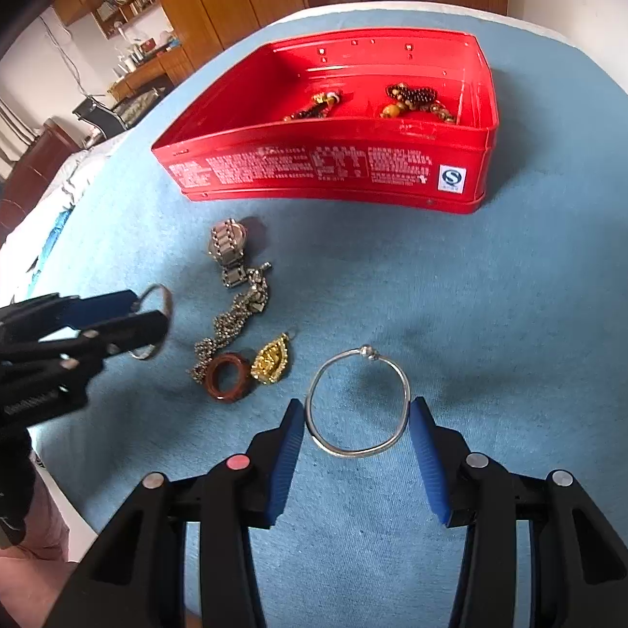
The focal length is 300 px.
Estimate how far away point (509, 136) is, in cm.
19.4
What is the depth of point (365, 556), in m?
0.12
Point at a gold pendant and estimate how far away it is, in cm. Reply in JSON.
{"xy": [272, 362], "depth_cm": 15.2}
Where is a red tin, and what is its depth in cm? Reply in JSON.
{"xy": [337, 169], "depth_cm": 16.1}
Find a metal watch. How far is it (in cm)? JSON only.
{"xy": [228, 241], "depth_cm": 17.5}
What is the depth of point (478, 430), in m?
0.13
